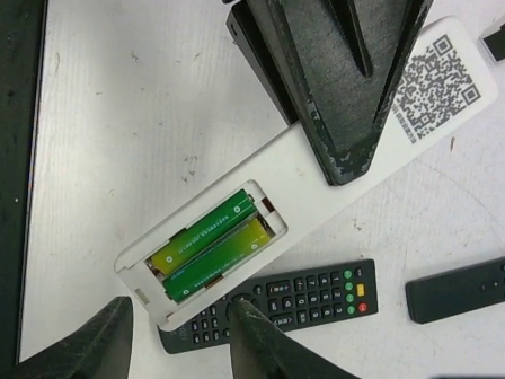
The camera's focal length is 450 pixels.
Q: In a mirrored copy of the camera image, which side of the green battery @ 196,238 would the black remote @ 454,292 appear on: left or right?
A: left
Q: If a lamp at the camera lit two equally pale objects, which would get more light, the green battery @ 196,238 or the black remote @ 454,292?
A: the green battery
Q: A hand sweeping in sideways from the right side of the frame would come level with which one first, the green battery @ 196,238 or the black remote @ 454,292?
A: the black remote
